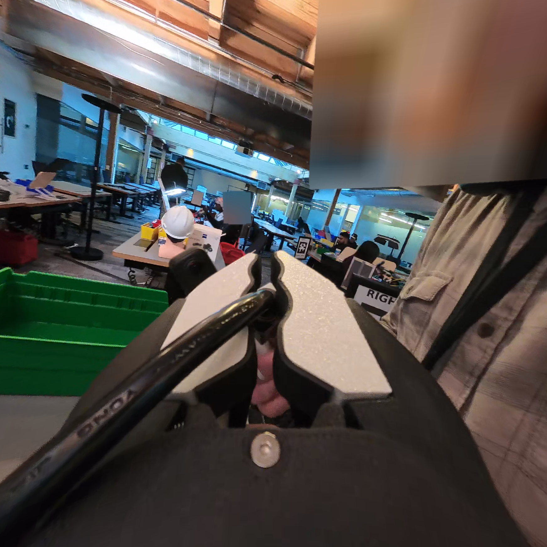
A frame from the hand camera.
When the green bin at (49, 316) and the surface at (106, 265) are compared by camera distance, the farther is the surface at (106, 265).
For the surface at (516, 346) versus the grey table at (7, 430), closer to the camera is the surface at (516, 346).
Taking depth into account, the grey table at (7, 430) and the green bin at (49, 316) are 0.249 meters apart.
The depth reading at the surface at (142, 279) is 2.864 meters.
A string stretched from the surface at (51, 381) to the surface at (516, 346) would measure 0.516 meters.
